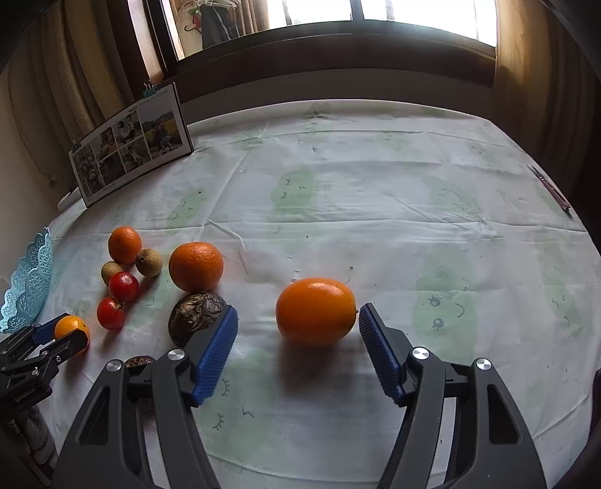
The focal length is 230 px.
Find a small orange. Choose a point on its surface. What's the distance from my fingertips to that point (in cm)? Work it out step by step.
Where the fingertips would meet: at (300, 311), depth ~ 12.9 cm
Small orange: at (316, 311), depth ~ 10.4 cm
Forward = object depth - fingertip depth = 10.4 - 12.9 = -2.5 cm
Right of the fingertips ~ 0.7 cm
Down from the fingertips ~ -0.7 cm
Straight-line distance = sqrt(forward**2 + right**2 + down**2) = sqrt((-2.5)**2 + 0.7**2 + (-0.7)**2) = 2.7 cm
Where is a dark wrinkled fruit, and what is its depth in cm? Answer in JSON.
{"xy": [197, 311], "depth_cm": 12.1}
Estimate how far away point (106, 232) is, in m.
0.248
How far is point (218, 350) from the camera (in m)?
0.085
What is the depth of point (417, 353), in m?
0.071
